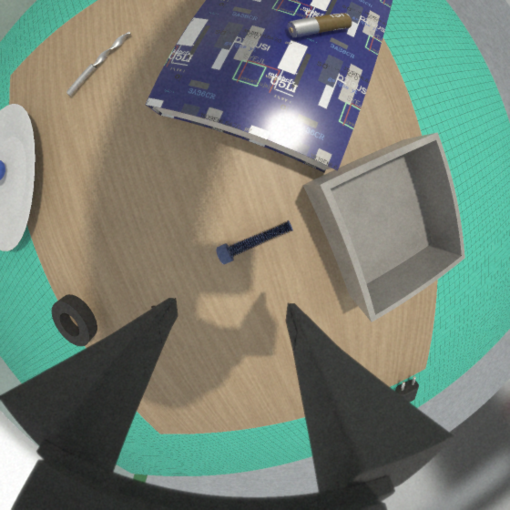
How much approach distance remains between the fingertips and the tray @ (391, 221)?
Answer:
about 69 millimeters
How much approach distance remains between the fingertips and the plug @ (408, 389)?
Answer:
about 62 millimeters
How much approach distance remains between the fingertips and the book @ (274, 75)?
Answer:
about 38 millimeters
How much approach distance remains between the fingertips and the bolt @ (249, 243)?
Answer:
about 60 millimeters
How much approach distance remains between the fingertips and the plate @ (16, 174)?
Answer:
about 63 millimeters
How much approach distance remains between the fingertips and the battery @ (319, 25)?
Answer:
about 24 millimeters
